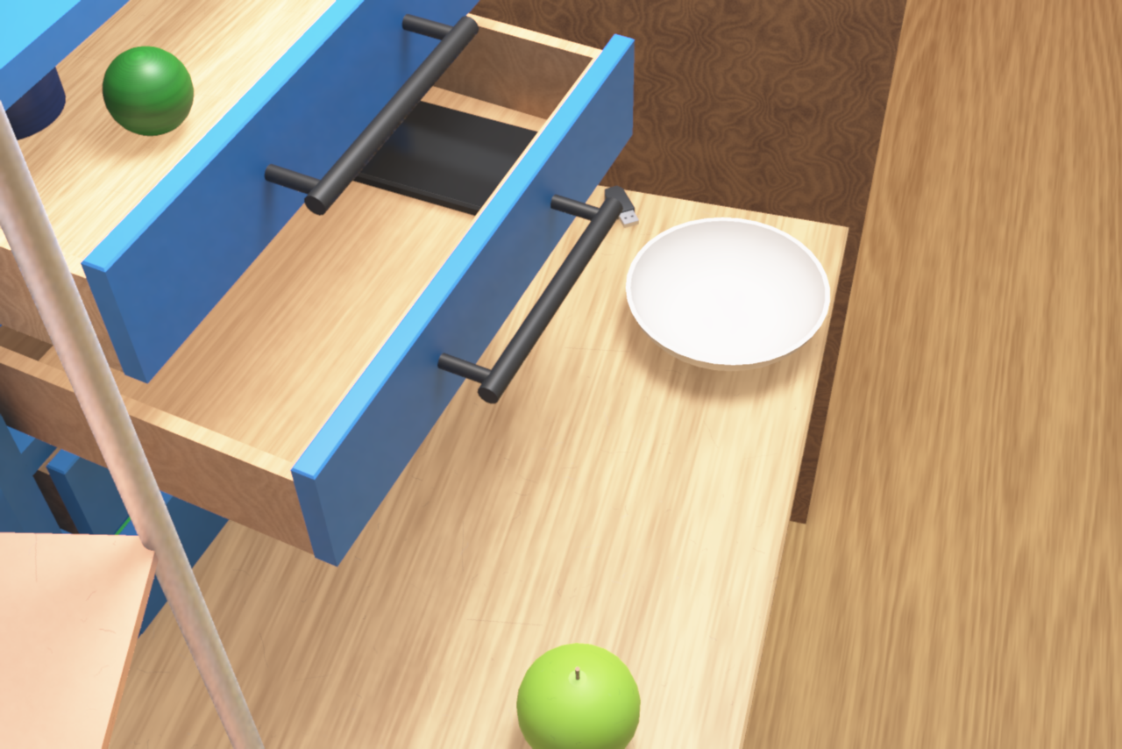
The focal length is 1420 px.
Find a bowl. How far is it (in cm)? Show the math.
Location: (727, 293)
Endpoints: (627, 294), (829, 294)
Apparent size = 829 - 627 = 202 px
Physical size: about 13.9 cm
Depth = focal length * physical size / apparent size = 1420 * 13.9 / 202 = 97.7 cm
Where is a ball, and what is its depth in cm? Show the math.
Location: (147, 90)
Endpoints: (115, 58), (180, 124)
Apparent size = sqrt((180 - 115)^2 + (124 - 58)^2) = 93 px
Physical size: about 4.2 cm
Depth = focal length * physical size / apparent size = 1420 * 4.2 / 93 = 64.1 cm
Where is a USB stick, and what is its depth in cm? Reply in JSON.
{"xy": [628, 207], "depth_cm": 106.7}
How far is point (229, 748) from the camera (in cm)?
79.8
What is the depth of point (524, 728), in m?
0.760
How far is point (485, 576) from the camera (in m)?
0.868
